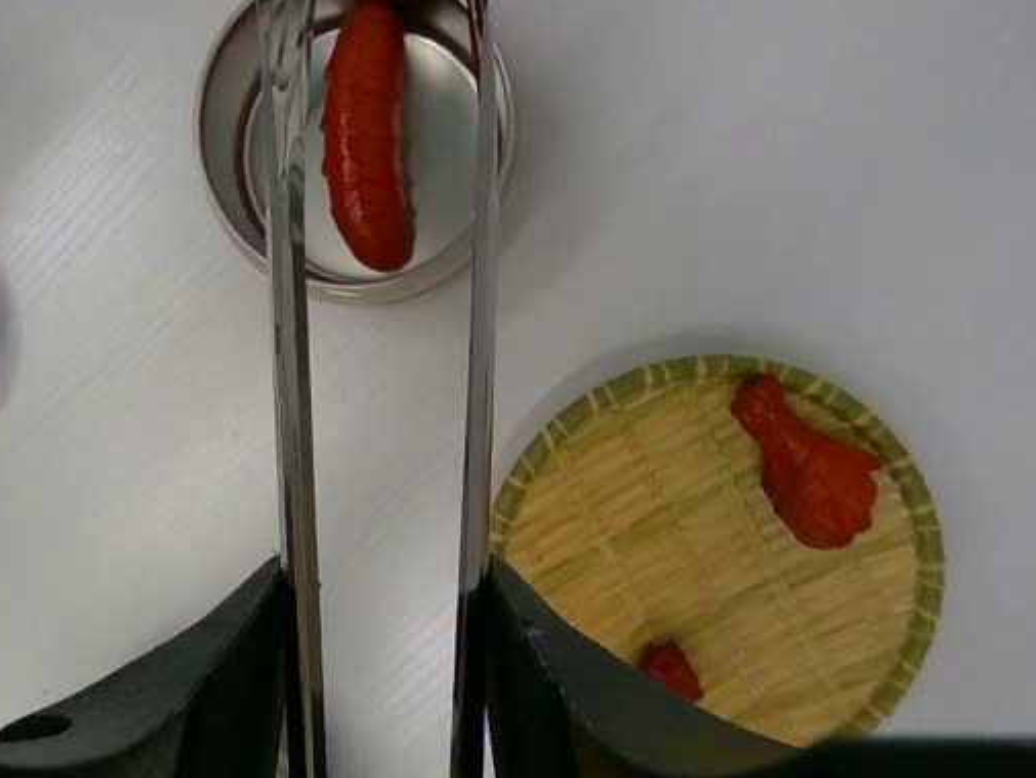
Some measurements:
Prompt: In this image, is the woven plate narrower than 9 in? Yes or no?
Response: Yes

Prompt: What's the biggest dimension of the woven plate?
Response: I'd guess 6.7 in.

Prompt: distance camera the woven plate
Response: Somewhere near 12.7 in.

Prompt: what is distance of the metal bowl located at 441,78 to the camera
Response: Roughly 12.1 in.

